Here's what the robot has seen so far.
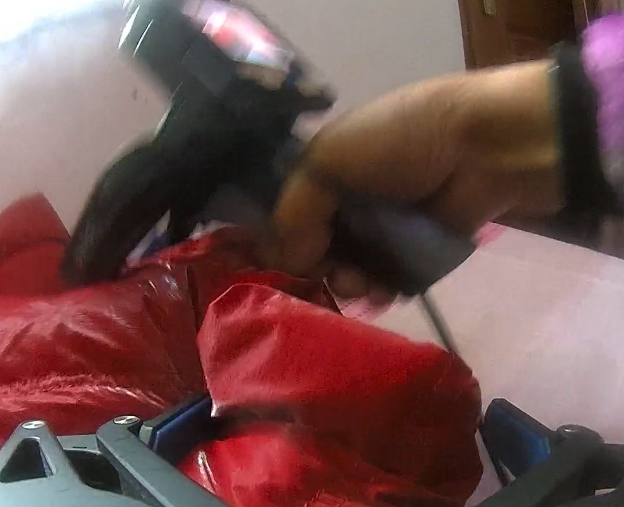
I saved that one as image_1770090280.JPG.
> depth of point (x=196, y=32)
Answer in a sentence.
The scene depth at point (x=196, y=32) is 16.8 centimeters.
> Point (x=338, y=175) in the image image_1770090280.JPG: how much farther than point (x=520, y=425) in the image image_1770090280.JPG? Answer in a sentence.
Point (x=338, y=175) in the image image_1770090280.JPG sits deeper in the scene than point (x=520, y=425) in the image image_1770090280.JPG, by 7.1 centimeters.
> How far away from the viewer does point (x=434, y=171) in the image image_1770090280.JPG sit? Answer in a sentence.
Point (x=434, y=171) in the image image_1770090280.JPG has a depth from the camera of 15.8 centimeters.
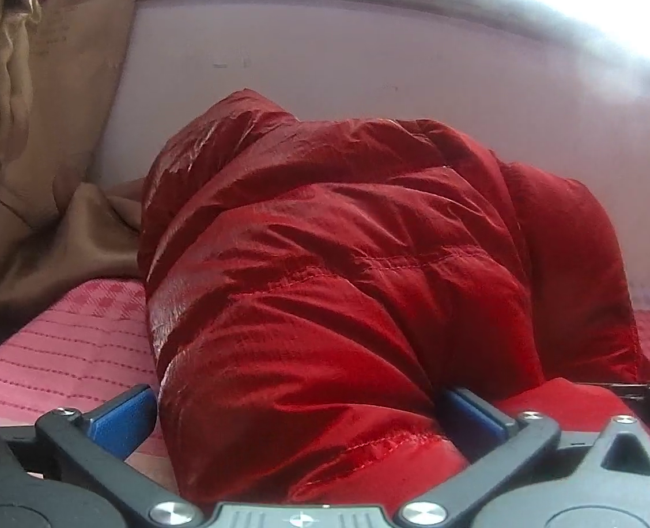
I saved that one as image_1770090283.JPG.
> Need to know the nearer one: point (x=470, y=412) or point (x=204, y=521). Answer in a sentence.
Of point (x=470, y=412) and point (x=204, y=521), the shallower in depth is point (x=204, y=521).
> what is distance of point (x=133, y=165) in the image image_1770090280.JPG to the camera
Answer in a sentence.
The range from the camera to point (x=133, y=165) in the image image_1770090280.JPG is 17.8 centimeters.
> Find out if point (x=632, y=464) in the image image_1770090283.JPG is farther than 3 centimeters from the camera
Yep
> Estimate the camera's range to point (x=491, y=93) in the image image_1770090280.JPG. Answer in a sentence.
The distance between the lens and point (x=491, y=93) in the image image_1770090280.JPG is 14.3 centimeters.
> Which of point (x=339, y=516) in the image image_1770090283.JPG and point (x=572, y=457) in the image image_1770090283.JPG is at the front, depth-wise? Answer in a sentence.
Of point (x=572, y=457) in the image image_1770090283.JPG and point (x=339, y=516) in the image image_1770090283.JPG, the one nearer the lens is point (x=339, y=516) in the image image_1770090283.JPG.
